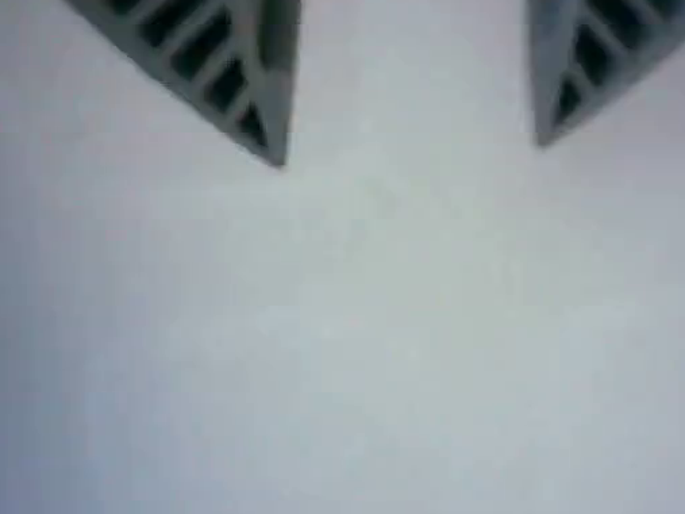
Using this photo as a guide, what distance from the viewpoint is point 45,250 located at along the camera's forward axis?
174mm

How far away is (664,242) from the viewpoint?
0.201 meters

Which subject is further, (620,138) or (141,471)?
(620,138)

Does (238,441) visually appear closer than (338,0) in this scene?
Yes

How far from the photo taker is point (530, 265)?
0.192 meters

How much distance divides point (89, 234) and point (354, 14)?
0.121 metres

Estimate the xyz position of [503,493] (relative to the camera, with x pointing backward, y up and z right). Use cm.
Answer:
(-16.4, -6.3, 4.3)

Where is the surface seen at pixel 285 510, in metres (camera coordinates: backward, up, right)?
(-0.155, -0.065, -0.014)

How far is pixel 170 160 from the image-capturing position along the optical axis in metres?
0.190

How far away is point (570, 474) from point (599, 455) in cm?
1.0

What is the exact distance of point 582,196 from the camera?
20.4cm

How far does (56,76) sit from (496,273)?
0.507ft

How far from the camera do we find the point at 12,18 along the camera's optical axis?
0.203 meters

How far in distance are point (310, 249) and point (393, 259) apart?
0.026 meters

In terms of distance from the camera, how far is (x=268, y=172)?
0.631 feet

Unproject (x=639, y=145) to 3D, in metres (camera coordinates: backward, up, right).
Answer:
(-0.215, 0.038, 0.102)

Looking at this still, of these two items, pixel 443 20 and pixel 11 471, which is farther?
pixel 443 20

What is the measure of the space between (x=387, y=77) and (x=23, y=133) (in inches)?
4.70

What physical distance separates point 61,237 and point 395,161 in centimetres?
10.5

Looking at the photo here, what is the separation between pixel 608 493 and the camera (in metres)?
0.168

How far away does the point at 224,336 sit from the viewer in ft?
0.559
